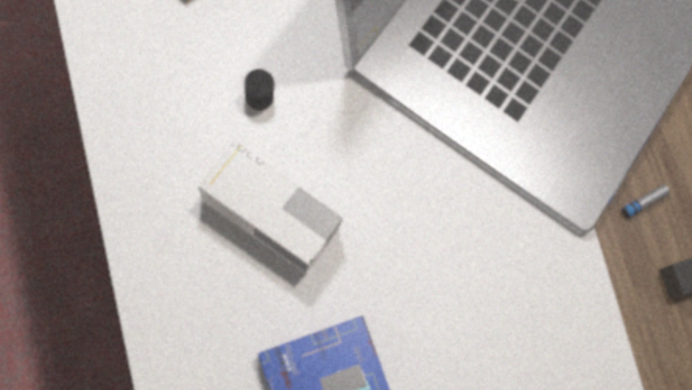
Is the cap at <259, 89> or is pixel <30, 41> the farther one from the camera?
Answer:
Pixel <30, 41>
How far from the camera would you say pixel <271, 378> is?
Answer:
63.6 cm
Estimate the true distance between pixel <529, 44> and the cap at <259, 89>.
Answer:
23.1 cm
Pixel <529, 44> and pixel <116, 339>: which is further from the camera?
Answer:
Pixel <116, 339>
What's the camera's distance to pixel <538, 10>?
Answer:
73.9 cm
